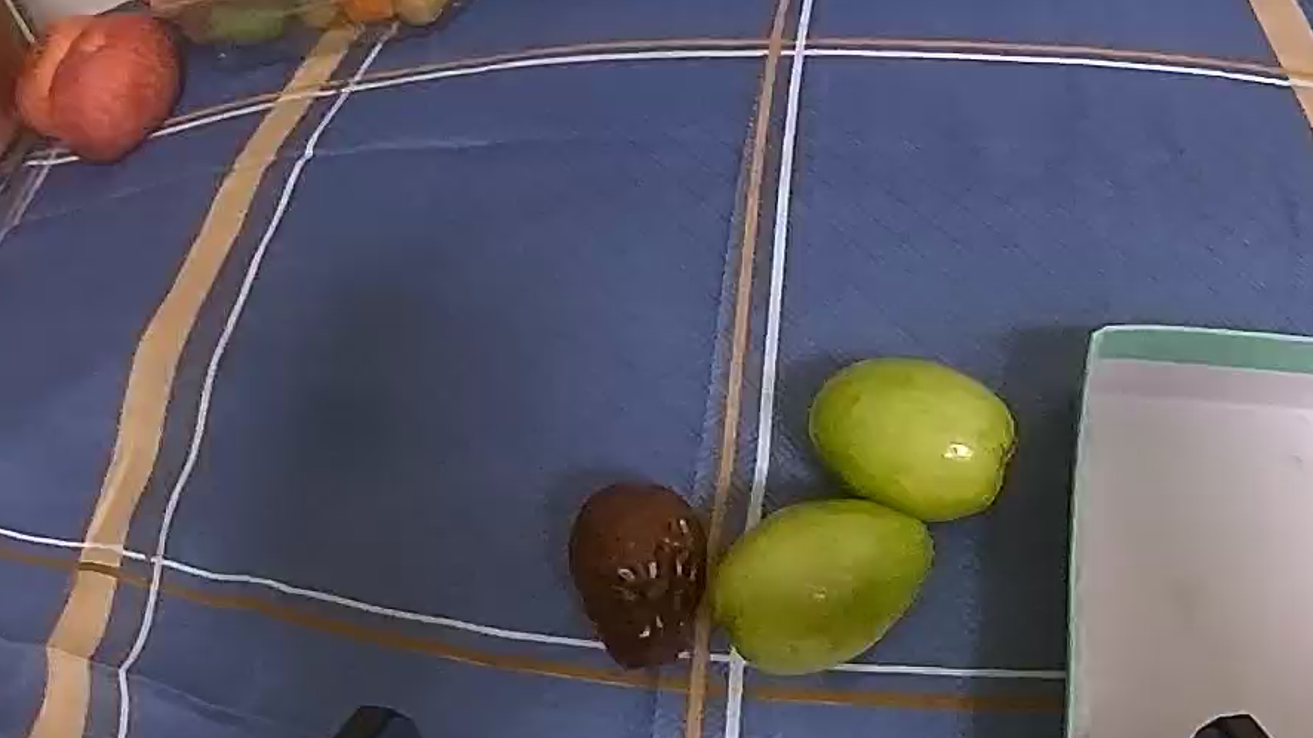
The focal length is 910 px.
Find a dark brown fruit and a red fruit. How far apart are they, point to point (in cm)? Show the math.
Dark brown fruit: pixel (636, 544), depth ≈ 20.9 cm
Red fruit: pixel (101, 83), depth ≈ 32.0 cm
Offset in the image plane ≈ 35.9 cm
Depth offset = 32.0 − 20.9 = 11.1 cm
Total distance = √(offset in the image plane² + depth offset²) = √(35.9² + 11.1²) = 37.6 cm
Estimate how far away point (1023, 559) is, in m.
0.224
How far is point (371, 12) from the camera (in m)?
0.357
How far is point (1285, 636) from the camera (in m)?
0.206
